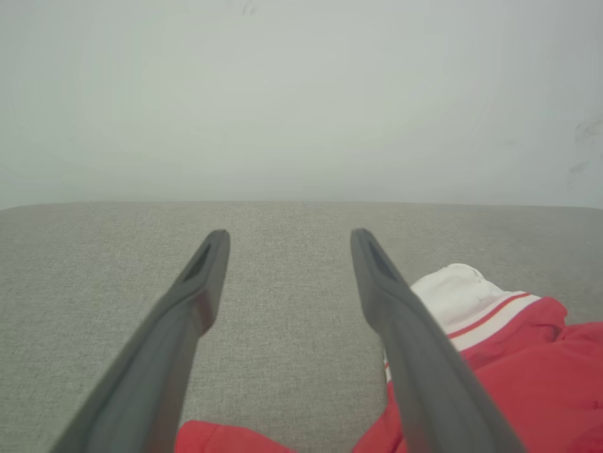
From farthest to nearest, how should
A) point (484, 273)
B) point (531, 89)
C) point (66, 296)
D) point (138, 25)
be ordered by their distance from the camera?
point (531, 89), point (138, 25), point (484, 273), point (66, 296)

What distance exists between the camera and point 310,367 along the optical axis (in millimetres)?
231

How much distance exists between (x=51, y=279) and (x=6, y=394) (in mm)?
118

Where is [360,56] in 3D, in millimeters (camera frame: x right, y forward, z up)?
(99, 501, 285)

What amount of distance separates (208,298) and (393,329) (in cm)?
4.7

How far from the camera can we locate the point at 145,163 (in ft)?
1.818

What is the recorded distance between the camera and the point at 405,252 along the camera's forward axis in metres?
0.357

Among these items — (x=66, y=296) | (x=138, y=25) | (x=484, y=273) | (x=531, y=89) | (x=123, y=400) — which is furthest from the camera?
(x=531, y=89)

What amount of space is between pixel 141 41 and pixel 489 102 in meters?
0.622

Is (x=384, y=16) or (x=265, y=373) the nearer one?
(x=265, y=373)

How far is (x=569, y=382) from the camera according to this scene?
0.191m

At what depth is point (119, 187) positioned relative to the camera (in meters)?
0.572

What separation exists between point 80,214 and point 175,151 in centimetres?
20.5

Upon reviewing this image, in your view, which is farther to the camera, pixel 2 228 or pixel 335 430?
pixel 2 228

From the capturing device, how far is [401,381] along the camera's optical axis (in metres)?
0.067

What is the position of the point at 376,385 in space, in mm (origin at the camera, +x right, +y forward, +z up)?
(54, 224, -116)

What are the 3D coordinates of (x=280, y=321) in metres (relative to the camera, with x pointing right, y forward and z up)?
(-0.018, 0.263, -0.081)

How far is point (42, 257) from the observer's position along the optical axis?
1.030ft

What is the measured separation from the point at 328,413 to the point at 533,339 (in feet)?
0.536

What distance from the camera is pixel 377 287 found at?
79 millimetres

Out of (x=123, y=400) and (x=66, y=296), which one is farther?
(x=66, y=296)

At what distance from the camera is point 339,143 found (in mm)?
579

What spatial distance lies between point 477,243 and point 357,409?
27.6 centimetres
